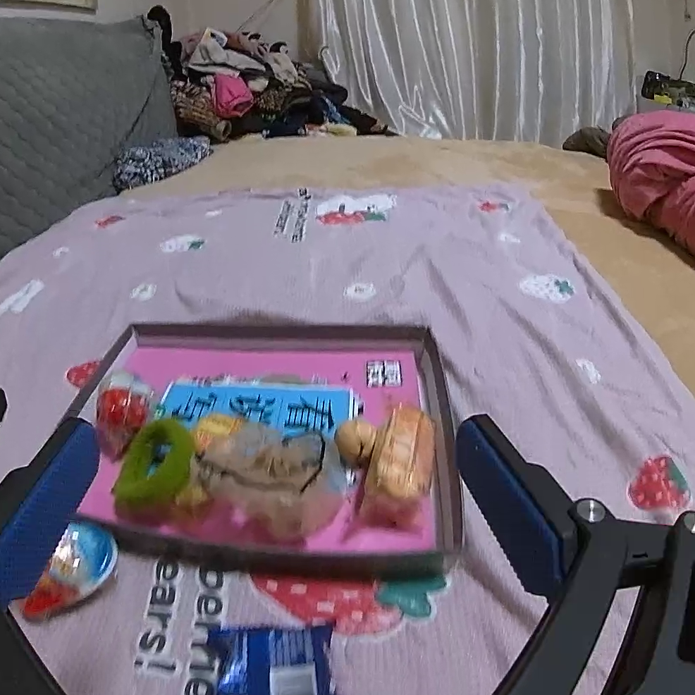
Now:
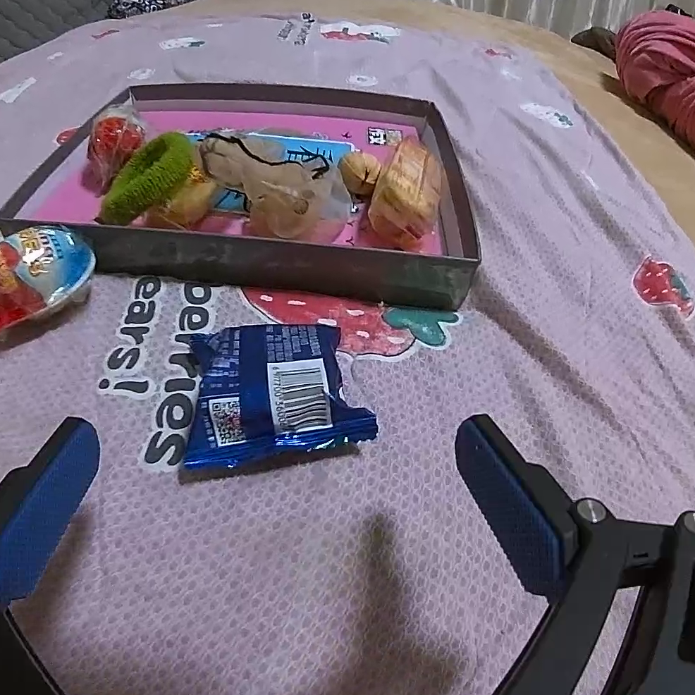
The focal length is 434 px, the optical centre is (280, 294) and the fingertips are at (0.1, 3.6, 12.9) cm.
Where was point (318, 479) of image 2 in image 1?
out of view
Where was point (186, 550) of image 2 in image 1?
out of view
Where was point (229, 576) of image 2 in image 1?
out of view
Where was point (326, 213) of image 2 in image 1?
[325, 488]
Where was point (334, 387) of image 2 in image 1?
[323, 687]
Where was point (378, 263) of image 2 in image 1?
[369, 560]
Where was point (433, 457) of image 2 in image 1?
out of view
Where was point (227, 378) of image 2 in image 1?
[237, 682]
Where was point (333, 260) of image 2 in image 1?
[328, 560]
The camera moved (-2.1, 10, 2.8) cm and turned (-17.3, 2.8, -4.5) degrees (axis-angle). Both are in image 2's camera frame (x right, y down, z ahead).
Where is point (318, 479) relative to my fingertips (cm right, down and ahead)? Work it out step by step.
Same point in image 1: out of view, so can't triangulate
Depth by eye ≈ 15.4 cm
Right of the camera ≈ 1.5 cm
Down from the camera ≈ 7.0 cm
Offset = (right, down, depth) − fingertips = (1.5, 7.0, 15.4) − (0.1, 3.6, 12.9) = (1.4, 3.4, 2.5) cm
Is that point where the fingertips would close? no
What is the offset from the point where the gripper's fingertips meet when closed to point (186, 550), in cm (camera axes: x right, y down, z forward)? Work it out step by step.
Same point in image 1: out of view, so can't triangulate
Depth by eye ≈ 13.2 cm
Right of the camera ≈ -3.3 cm
Down from the camera ≈ 9.1 cm
Offset = (right, down, depth) − fingertips = (-3.3, 9.1, 13.2) − (0.1, 3.6, 12.9) = (-3.4, 5.5, 0.3) cm
Is that point where the fingertips would close? no
